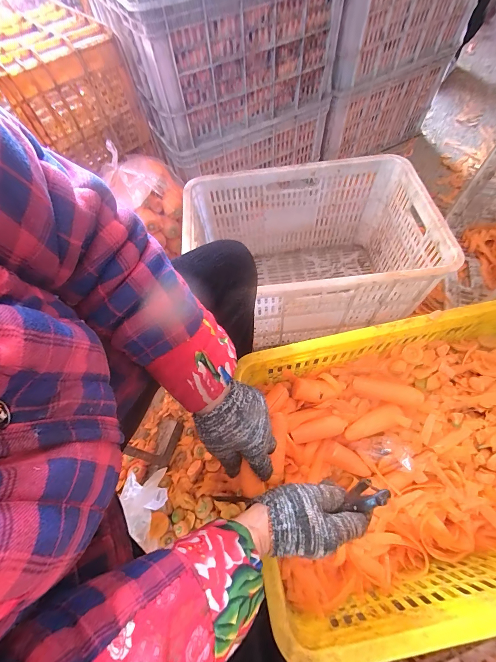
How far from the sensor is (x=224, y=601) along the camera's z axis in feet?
0.73

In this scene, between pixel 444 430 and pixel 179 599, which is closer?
pixel 179 599

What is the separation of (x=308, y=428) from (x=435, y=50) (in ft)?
3.94

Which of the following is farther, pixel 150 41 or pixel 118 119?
pixel 118 119

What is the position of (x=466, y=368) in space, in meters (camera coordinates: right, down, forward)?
(0.393, 0.067, 0.513)

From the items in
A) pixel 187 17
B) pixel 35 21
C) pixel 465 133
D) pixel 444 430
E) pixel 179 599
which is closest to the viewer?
pixel 179 599

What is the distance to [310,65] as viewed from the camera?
727 millimetres

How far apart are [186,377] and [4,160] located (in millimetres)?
208

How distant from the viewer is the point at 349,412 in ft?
1.65

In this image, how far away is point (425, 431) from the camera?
0.49 metres

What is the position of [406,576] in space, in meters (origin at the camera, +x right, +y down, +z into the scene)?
(0.226, 0.350, 0.407)

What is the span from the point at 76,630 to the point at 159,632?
0.173 ft

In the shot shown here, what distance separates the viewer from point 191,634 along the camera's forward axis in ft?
0.66

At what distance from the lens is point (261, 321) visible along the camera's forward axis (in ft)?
2.06

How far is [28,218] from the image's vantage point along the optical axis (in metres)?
0.19

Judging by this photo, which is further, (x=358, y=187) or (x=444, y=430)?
(x=358, y=187)

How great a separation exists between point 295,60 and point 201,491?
40.68 inches

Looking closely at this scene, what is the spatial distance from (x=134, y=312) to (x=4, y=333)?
0.421 feet

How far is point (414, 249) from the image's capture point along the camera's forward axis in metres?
0.65

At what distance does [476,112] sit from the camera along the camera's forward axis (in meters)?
1.23

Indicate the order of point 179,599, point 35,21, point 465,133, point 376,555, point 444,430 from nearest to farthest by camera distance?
point 179,599 < point 376,555 < point 444,430 < point 35,21 < point 465,133

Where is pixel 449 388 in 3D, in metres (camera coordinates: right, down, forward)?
(0.351, 0.101, 0.497)

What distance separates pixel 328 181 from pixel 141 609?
0.81 metres
